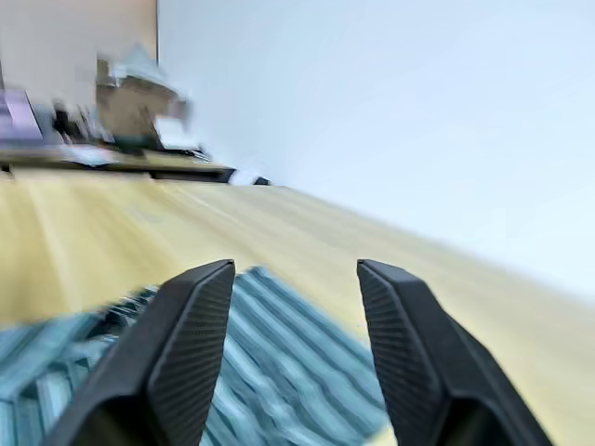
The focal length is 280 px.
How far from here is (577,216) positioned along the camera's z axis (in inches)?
23.46

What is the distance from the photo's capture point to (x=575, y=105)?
569 millimetres

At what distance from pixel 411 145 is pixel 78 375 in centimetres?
87.6

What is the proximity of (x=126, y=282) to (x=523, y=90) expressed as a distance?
2.845 ft

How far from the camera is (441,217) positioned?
31.45 inches

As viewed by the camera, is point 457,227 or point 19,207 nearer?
point 19,207

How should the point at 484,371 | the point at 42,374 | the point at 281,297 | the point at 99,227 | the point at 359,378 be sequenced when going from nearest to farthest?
the point at 484,371
the point at 42,374
the point at 359,378
the point at 281,297
the point at 99,227

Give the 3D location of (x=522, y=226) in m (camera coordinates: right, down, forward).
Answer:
(0.535, -0.036, 0.670)

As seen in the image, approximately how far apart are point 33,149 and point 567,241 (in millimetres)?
1613

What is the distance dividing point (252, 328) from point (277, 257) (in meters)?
0.212

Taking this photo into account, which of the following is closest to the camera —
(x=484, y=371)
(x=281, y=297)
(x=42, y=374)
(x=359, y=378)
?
(x=484, y=371)

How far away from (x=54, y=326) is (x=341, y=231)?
603 millimetres

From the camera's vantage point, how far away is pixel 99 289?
352 mm

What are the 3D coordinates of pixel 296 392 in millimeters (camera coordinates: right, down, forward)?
(-1, 143, 268)

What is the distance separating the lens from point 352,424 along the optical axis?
0.816ft

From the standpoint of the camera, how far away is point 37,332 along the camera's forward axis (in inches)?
10.34

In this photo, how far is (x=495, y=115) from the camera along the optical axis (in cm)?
67.2

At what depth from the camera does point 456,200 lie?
764mm

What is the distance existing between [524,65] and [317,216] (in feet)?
1.934

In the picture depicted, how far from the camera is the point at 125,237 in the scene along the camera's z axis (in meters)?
0.497

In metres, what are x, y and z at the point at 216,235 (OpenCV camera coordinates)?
(-0.167, -0.011, 0.581)

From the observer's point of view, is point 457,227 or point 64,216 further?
point 457,227

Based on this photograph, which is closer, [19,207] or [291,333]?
[291,333]
